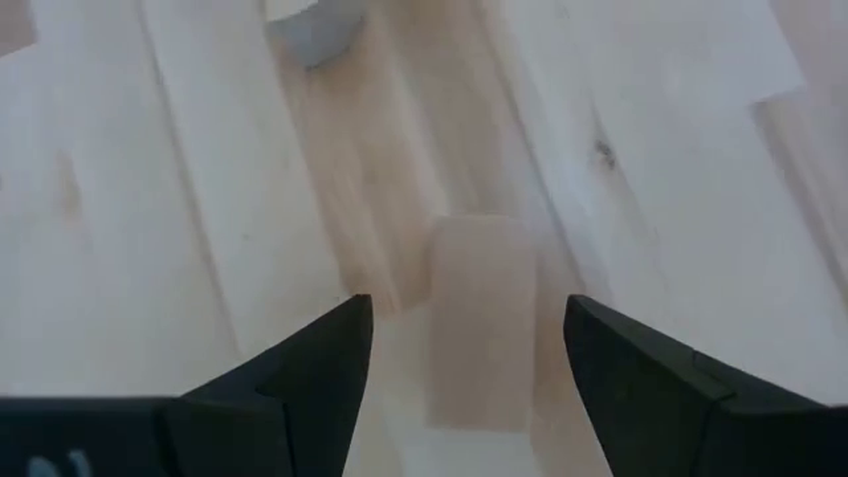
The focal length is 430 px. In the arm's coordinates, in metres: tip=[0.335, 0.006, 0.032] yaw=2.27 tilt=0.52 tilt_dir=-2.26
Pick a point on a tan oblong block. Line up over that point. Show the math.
Tan oblong block: at (480, 322)
Going straight down, the gripper lands at: (473, 313)
Offset right in the image ≈ 0.002 m
Offset up in the image ≈ -0.003 m
Image right, in the arm's axes = (cos(yaw), sin(yaw)) = (cos(2.27), sin(2.27)) = (-0.644, 0.765)
Image up, in the arm's axes = (-sin(yaw), cos(yaw)) = (-0.765, -0.644)
Move = offset right × image right + offset up × image up = 0.002 × (-0.644, 0.765) + (-0.003) × (-0.765, -0.644) = (0.001, 0.003) m
New position = tip + move = (0.335, 0.006) + (0.001, 0.003) = (0.336, 0.009) m
Distance to move = √(0.001² + 0.003²) = 0.003 m
Lined up before moving (within 0.02 m)? 0.003 < 0.02, so yes
